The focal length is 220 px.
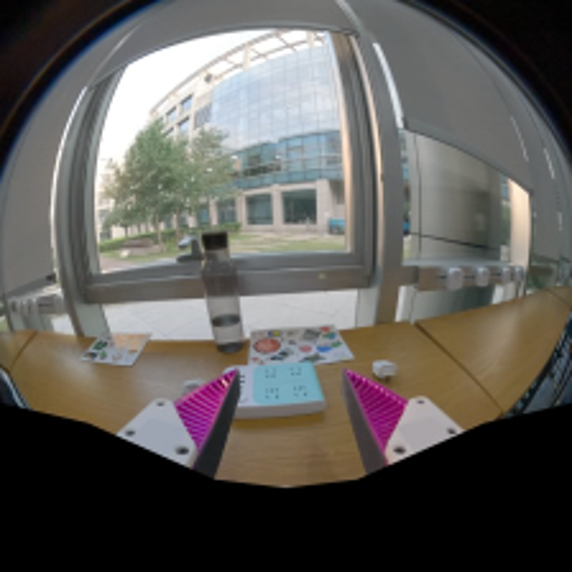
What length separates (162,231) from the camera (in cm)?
54.6

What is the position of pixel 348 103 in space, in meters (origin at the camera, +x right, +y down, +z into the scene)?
(0.172, -0.505, 0.442)

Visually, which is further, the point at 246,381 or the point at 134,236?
the point at 134,236

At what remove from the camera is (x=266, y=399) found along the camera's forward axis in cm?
29.2

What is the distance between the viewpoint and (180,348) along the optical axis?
0.466 metres

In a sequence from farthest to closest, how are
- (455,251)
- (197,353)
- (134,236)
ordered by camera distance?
1. (455,251)
2. (134,236)
3. (197,353)

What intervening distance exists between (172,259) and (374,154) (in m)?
0.599

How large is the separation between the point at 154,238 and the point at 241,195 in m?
0.279

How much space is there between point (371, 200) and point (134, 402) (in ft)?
2.212

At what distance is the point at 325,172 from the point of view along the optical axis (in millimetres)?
528

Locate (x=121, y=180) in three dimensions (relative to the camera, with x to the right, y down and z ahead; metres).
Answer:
(-0.509, -0.324, 0.481)

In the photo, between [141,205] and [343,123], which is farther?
[141,205]

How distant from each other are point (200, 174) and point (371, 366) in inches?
24.06

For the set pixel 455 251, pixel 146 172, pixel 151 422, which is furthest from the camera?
pixel 455 251

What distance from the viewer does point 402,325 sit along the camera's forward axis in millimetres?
524

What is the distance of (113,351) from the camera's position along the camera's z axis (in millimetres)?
422

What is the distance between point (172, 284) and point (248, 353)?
268 mm

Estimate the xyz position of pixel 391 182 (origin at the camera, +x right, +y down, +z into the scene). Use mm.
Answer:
(246, -240, 440)

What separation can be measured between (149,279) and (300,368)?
0.444 meters

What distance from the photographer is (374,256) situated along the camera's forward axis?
53.9cm

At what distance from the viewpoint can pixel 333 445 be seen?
0.768ft

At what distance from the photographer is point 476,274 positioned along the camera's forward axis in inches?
22.88
